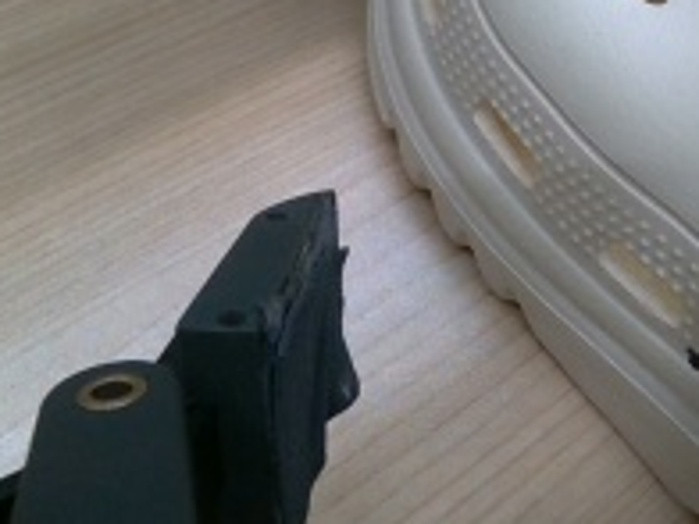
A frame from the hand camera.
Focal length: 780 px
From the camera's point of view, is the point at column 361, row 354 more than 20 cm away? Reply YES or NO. NO
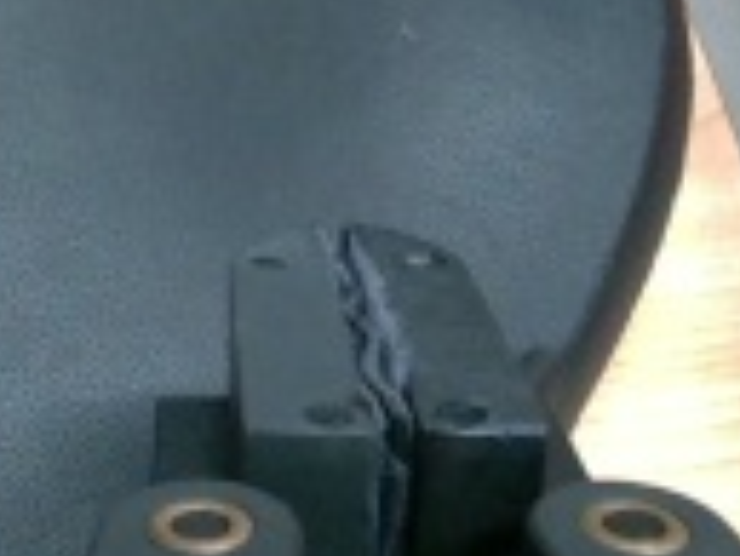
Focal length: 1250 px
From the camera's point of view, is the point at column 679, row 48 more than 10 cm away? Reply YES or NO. YES
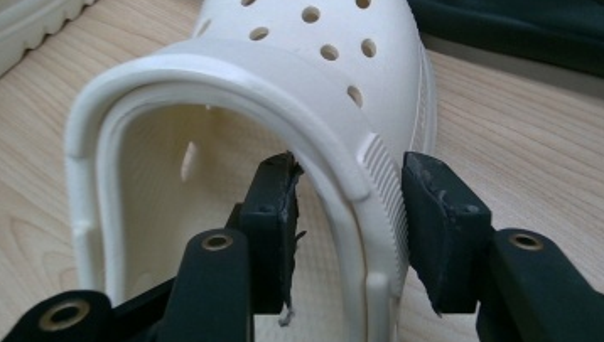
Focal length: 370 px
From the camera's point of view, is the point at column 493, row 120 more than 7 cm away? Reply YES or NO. YES
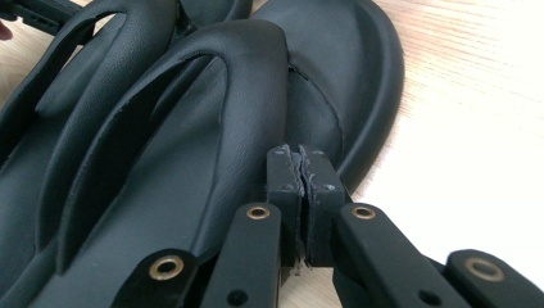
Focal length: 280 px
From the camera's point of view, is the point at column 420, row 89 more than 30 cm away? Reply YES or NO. NO
